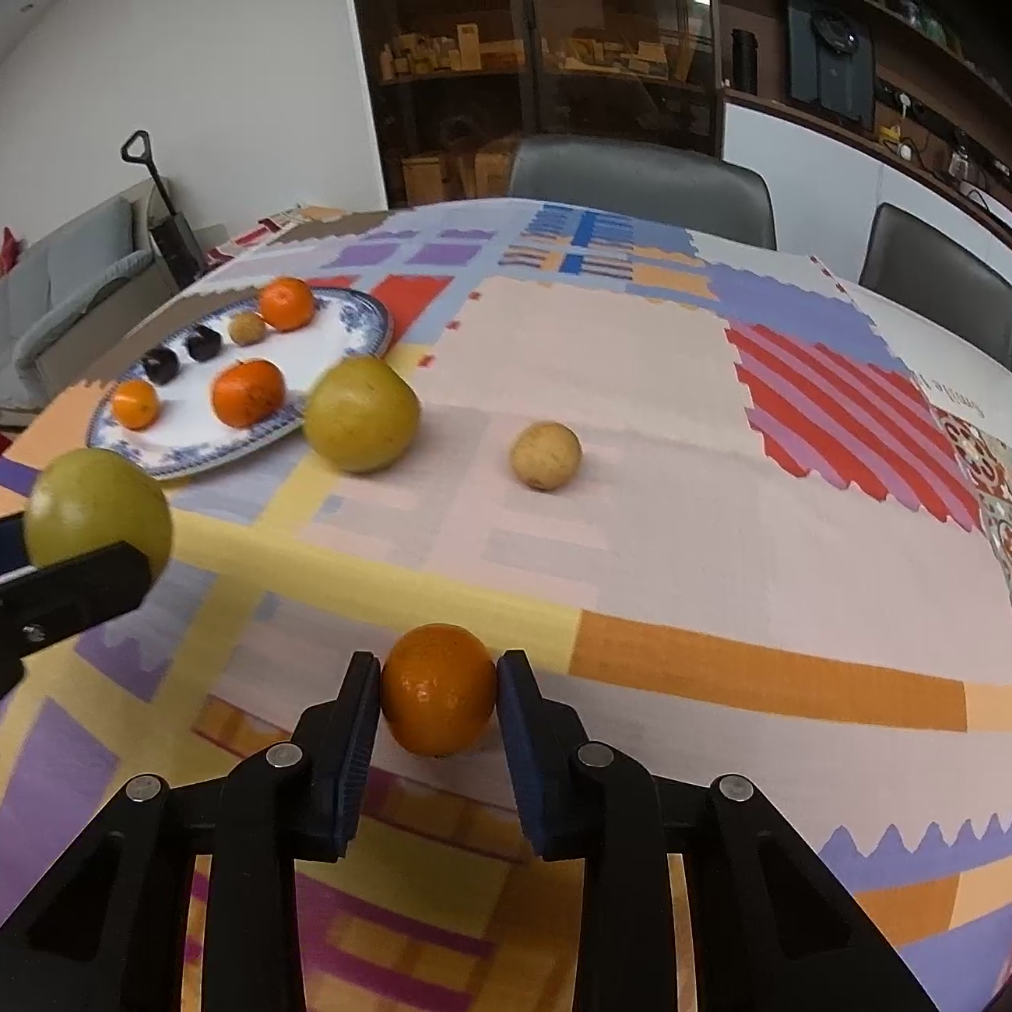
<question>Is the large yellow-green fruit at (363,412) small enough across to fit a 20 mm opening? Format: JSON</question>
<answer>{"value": false}</answer>
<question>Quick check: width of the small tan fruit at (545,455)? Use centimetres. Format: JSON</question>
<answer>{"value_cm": 2.8}</answer>
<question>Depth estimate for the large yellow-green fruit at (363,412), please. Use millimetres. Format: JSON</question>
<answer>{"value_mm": 183}</answer>
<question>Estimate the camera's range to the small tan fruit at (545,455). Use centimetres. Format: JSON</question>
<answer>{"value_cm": 18.0}</answer>
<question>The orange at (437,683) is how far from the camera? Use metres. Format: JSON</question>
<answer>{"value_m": 0.107}</answer>
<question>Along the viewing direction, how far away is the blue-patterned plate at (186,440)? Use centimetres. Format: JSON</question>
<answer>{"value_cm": 24.4}</answer>
